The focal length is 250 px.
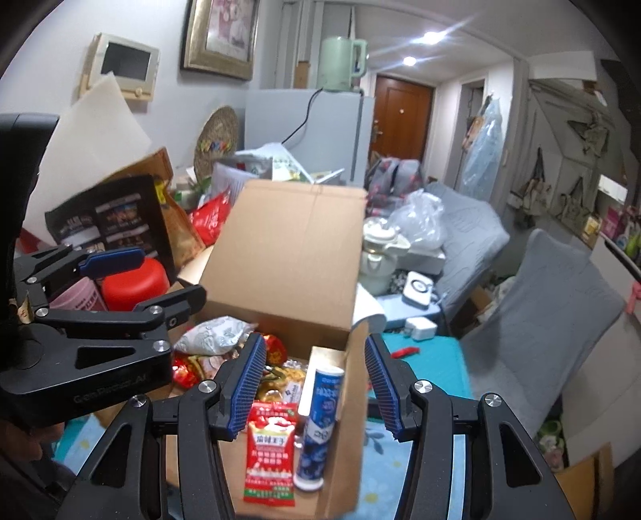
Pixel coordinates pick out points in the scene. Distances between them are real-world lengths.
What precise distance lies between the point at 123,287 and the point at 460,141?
3244mm

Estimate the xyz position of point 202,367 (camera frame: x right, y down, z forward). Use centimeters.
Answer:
(-13.8, 11.5, 26.4)

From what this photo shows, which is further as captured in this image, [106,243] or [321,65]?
[321,65]

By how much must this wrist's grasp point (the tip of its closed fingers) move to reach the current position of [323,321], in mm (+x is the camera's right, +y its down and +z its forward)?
(9, 26, 188)

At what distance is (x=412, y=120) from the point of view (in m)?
2.98

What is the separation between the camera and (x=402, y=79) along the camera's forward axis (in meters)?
2.63

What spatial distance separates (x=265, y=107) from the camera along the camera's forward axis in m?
0.79

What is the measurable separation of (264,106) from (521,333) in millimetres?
1231

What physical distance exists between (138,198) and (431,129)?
3.85m

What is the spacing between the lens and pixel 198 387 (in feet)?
0.25

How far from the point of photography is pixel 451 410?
6.3 centimetres

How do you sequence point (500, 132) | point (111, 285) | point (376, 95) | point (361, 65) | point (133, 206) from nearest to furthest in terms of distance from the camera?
point (111, 285) → point (133, 206) → point (361, 65) → point (500, 132) → point (376, 95)

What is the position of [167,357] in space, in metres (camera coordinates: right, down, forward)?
(-0.058, 0.033, 0.080)

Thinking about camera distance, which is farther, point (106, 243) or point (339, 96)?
point (339, 96)

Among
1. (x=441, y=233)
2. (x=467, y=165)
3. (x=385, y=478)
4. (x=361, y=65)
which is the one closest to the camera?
(x=385, y=478)

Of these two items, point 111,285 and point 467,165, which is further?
point 467,165

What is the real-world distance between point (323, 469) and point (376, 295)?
1.152 ft

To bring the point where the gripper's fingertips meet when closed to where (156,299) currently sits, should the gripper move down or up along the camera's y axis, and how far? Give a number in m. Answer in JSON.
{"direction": "up", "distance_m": 0.023}

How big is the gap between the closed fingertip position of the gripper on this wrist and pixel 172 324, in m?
0.08

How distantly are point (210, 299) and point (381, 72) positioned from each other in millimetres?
3878

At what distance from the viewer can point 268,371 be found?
0.921 feet

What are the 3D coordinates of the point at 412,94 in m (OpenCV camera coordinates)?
(1.446, -2.653, 2.739)

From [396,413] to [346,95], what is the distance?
978 millimetres

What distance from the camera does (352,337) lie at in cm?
29.7

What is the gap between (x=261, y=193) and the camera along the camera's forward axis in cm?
42.2

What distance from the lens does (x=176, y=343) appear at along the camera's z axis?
11.31 inches

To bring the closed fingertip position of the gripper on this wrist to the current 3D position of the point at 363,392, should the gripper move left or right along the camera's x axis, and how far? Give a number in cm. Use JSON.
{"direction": "right", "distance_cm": 4.3}
